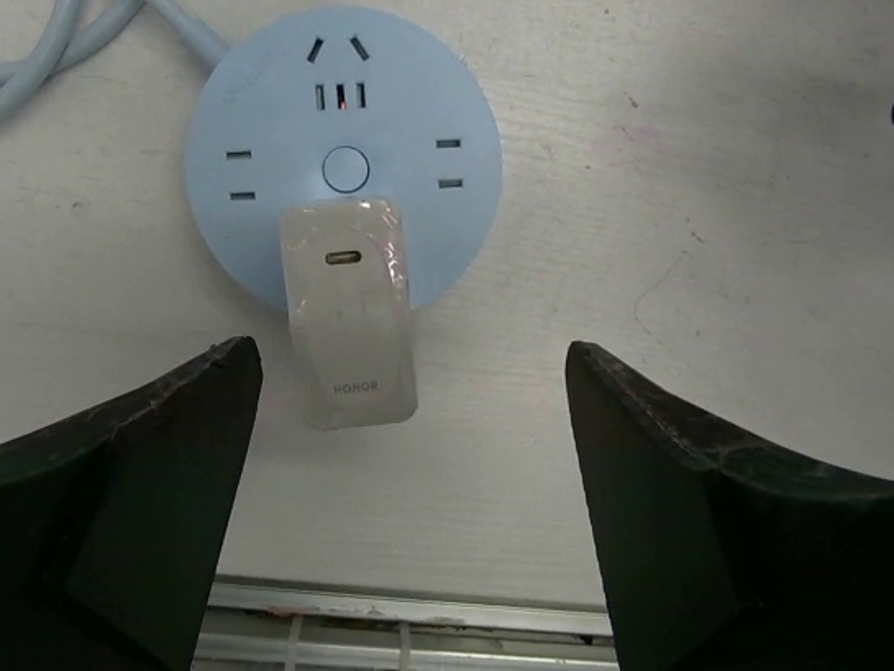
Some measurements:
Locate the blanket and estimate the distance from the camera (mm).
Not in this picture
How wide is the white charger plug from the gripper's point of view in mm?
28 mm
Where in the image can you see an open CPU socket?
Not in this picture
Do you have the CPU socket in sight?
Nope
